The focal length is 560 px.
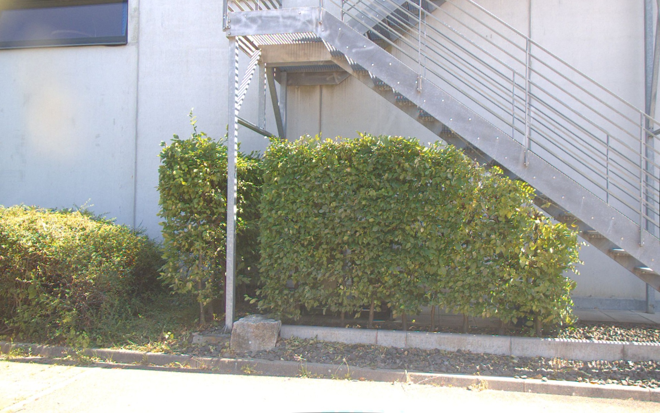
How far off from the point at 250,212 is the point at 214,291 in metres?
1.04

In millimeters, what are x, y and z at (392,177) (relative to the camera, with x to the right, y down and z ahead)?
(562, -246, 5502)

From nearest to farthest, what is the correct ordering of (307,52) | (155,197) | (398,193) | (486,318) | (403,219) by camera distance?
(403,219) < (398,193) < (486,318) < (307,52) < (155,197)

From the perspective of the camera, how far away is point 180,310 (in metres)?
6.56

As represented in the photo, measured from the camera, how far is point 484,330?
5.59 metres

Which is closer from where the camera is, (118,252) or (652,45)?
(118,252)

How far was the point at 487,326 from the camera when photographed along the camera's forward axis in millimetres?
5920

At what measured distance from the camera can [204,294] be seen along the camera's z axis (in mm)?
6004

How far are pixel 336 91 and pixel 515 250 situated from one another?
3.70 m

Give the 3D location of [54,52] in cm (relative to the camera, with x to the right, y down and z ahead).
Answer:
(-444, -227, 877)

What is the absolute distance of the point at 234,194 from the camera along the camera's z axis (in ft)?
19.4

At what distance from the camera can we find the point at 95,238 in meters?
6.04

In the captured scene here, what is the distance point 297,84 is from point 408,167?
10.1 feet

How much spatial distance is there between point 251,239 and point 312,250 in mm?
1377

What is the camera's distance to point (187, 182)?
5837 mm

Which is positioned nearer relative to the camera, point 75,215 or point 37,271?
point 37,271

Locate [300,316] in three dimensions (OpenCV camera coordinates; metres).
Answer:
(-0.40, 1.23, 6.32)

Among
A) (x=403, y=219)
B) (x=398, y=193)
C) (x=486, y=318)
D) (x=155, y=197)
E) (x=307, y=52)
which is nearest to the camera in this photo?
(x=403, y=219)

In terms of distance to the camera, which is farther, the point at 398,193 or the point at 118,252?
the point at 118,252

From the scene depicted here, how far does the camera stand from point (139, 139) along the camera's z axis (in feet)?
27.8

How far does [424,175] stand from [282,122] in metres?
3.00

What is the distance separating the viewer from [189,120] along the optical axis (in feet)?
27.4

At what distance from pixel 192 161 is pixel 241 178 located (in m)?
0.61
